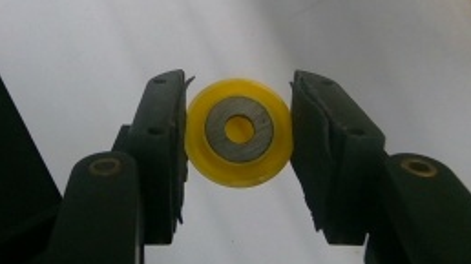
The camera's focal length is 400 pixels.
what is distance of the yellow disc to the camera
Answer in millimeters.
Its depth is about 88 mm.
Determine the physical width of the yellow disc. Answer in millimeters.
23 mm or so.
